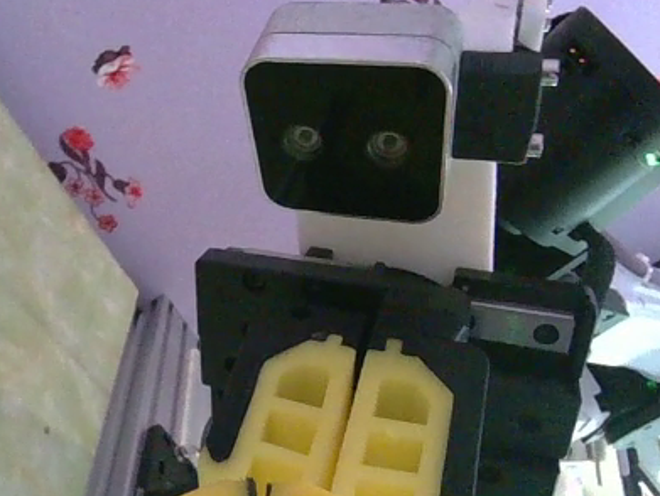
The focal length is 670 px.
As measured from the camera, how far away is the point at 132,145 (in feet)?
2.194

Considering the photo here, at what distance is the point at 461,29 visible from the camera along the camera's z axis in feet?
0.456

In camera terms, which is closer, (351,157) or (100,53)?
(351,157)

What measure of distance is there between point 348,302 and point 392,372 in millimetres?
29

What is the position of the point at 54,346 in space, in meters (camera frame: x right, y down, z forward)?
(-0.202, 0.073, 0.467)

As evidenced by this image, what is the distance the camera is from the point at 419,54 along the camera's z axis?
12.5 centimetres

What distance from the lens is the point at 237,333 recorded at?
179 mm

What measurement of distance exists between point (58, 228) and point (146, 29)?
0.212m

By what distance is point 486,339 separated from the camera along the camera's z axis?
0.174 m

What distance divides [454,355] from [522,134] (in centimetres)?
4.9

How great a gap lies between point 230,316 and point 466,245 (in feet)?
0.210

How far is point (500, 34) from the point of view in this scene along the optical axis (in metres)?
0.145

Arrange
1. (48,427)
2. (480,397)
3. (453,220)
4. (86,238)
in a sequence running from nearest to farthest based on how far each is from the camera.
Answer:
(480,397)
(453,220)
(48,427)
(86,238)

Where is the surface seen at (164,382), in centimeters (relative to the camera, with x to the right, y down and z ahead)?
(-16.0, 13.0, 62.5)

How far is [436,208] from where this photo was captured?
0.148 m

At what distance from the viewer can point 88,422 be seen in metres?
0.463

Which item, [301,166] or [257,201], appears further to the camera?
[257,201]

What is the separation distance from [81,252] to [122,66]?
19.0 centimetres

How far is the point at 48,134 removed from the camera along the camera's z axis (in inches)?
25.57

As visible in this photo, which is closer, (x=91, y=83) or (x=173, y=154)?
(x=91, y=83)

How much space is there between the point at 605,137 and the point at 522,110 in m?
0.110

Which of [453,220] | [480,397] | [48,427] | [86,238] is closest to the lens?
[480,397]

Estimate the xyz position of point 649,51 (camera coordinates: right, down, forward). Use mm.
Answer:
(321, -199, 716)
